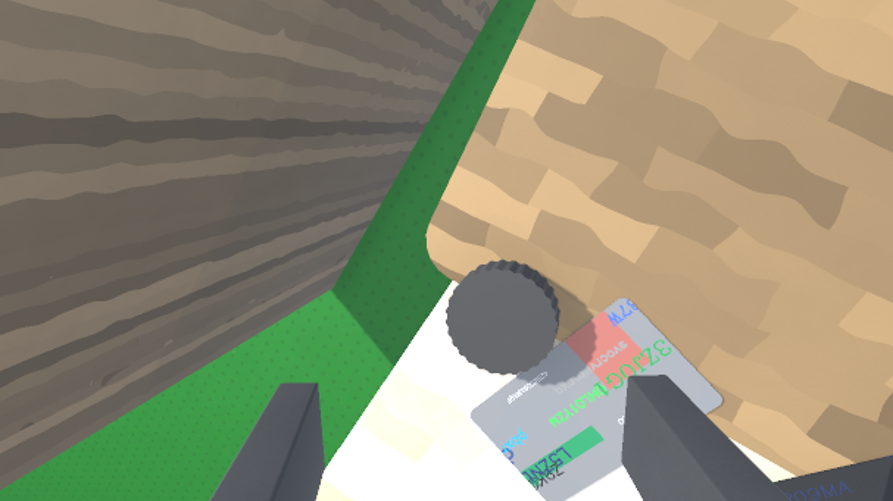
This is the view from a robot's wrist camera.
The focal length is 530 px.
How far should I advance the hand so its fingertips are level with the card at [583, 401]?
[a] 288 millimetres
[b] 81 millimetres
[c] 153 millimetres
b
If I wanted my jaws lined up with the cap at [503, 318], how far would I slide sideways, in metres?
0.019 metres right
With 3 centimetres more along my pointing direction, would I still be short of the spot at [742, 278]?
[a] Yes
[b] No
a
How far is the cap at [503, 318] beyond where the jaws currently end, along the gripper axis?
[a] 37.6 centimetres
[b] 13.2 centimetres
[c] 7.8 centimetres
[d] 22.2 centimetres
c
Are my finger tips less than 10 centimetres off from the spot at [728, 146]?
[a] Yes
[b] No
b
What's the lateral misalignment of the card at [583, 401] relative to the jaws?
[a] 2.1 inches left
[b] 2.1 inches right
b
